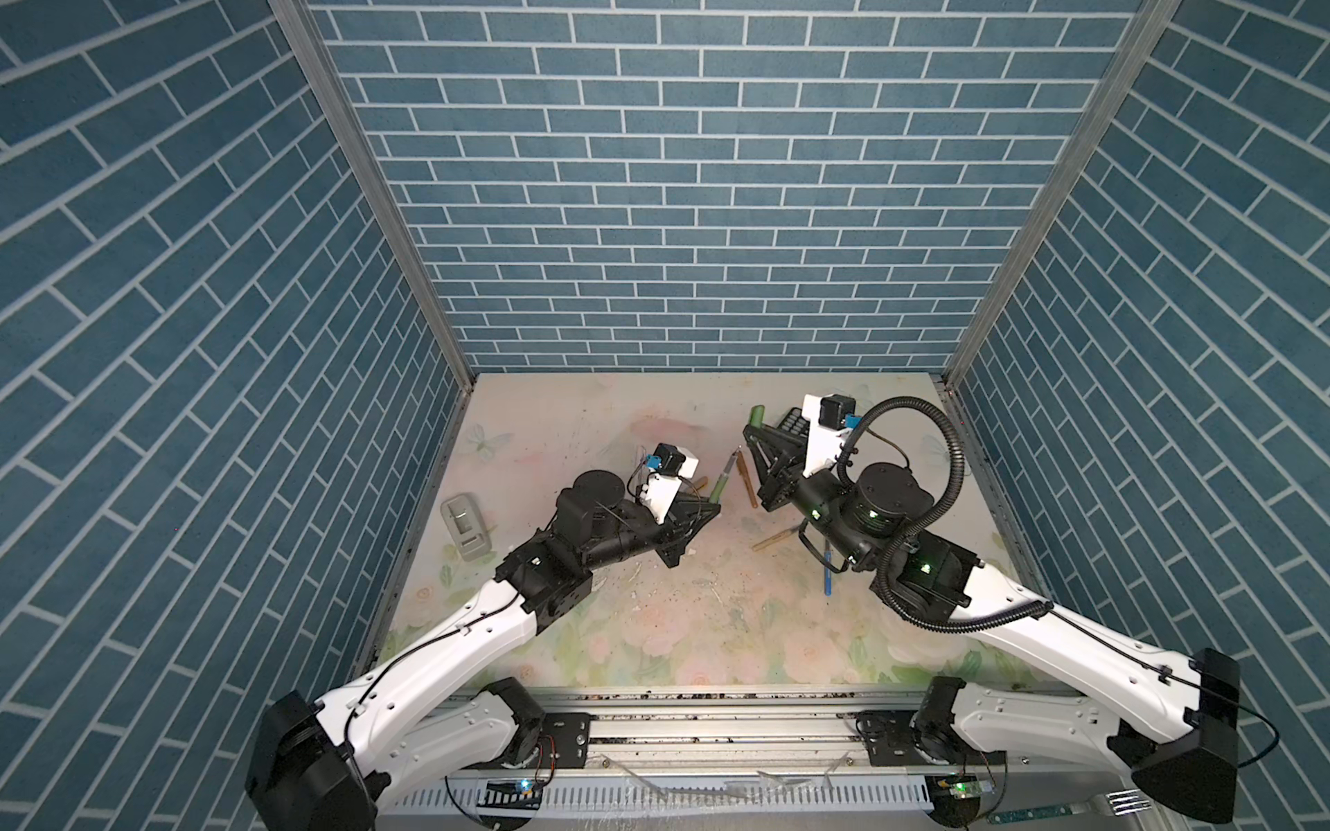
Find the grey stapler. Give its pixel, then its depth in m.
(462, 514), 0.969 m
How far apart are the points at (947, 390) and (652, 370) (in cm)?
73.1
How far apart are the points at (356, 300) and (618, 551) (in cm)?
65.8
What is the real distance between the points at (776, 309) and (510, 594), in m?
0.825
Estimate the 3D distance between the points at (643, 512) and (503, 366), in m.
0.787
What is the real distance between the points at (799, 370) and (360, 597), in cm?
101.3
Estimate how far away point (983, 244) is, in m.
1.009
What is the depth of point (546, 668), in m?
0.821
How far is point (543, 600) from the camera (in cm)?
51.6
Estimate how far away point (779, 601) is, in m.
0.894
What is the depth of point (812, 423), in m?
0.546
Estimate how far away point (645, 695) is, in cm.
81.7
